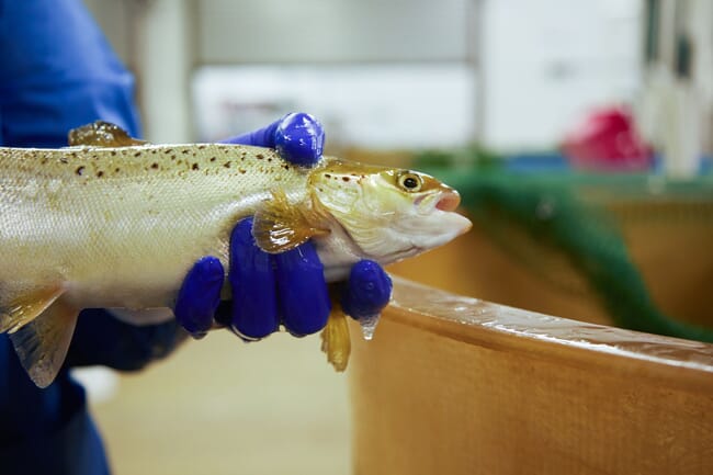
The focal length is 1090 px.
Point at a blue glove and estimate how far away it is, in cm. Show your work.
Location: (275, 273)
Endpoints: (251, 339), (319, 124)
Span in the image = √((319 - 251)² + (339 - 124)²) = 225 px
Real span ≈ 12.5 cm
Depth = focal length × real span / span in the image = 1090 × 12.5 / 225 = 60.6 cm
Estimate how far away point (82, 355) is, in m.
0.850
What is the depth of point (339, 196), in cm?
62.1
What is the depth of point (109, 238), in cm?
61.4
